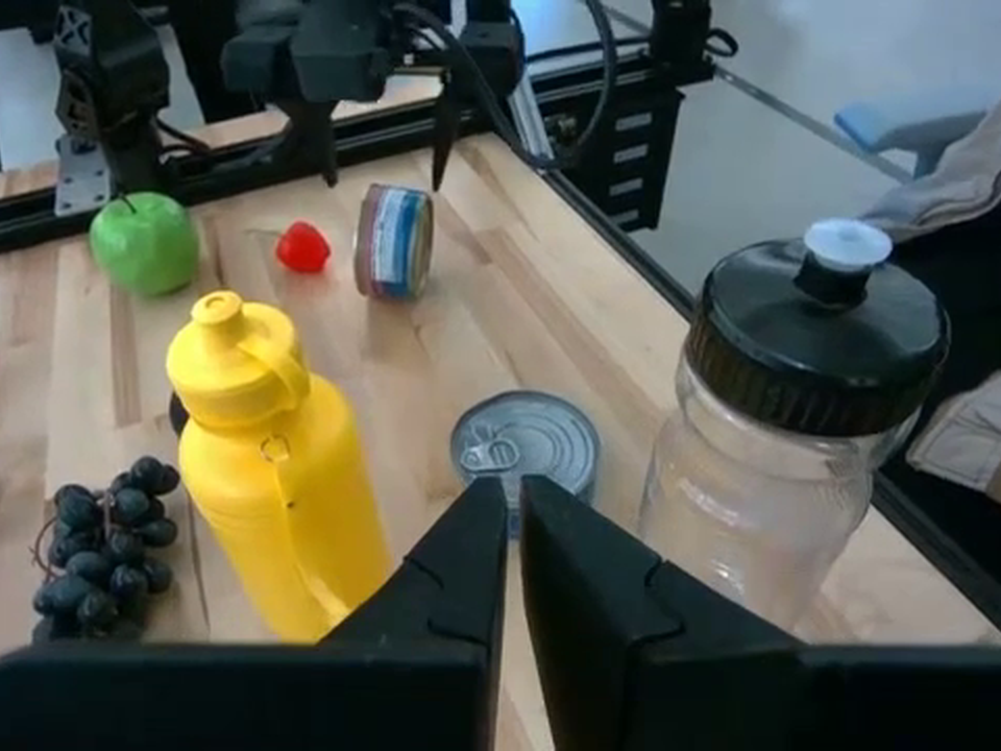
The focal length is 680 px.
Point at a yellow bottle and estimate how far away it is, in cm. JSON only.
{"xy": [270, 445], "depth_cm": 24.6}
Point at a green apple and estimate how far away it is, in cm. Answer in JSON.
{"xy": [140, 236], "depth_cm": 51.8}
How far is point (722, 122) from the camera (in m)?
2.552
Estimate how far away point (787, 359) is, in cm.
17.7
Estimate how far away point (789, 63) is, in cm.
270.6
